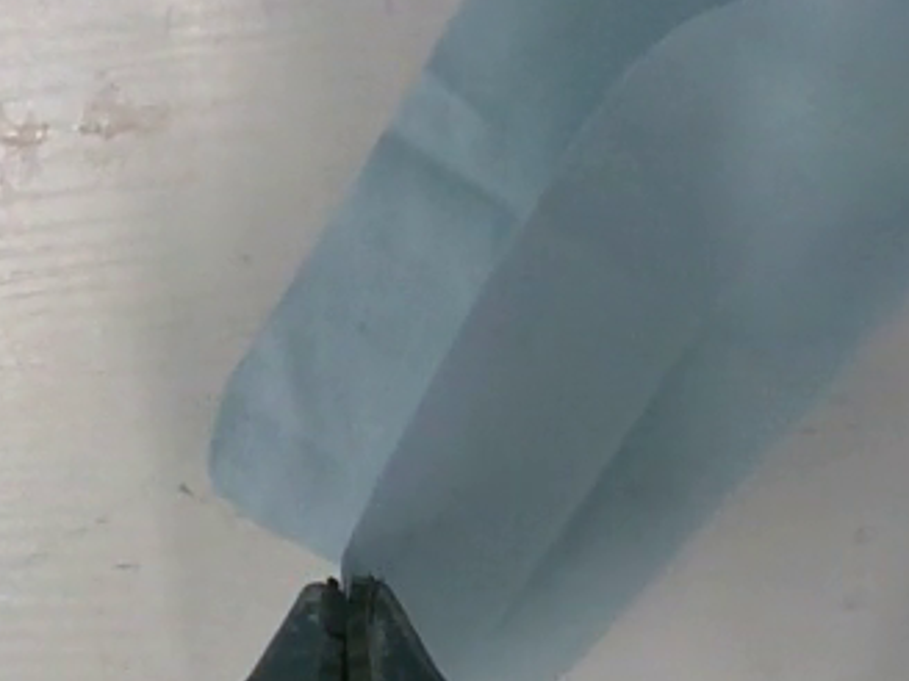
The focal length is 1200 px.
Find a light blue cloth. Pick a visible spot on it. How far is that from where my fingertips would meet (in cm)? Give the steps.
Where the fingertips would meet: at (346, 614), depth ≈ 14.9 cm
Light blue cloth: at (611, 264), depth ≈ 16.6 cm
Ahead = object depth − fingertip depth = 16.6 − 14.9 = 1.7 cm
Right of the fingertips ≈ 3.7 cm
Down from the fingertips ≈ -4.6 cm
Straight-line distance = √(ahead² + right² + down²) = √(1.7² + 3.7² + (-4.6)²) = 6.1 cm
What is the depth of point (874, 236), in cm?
17.0
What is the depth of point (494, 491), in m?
0.18
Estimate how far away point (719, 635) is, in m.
0.20
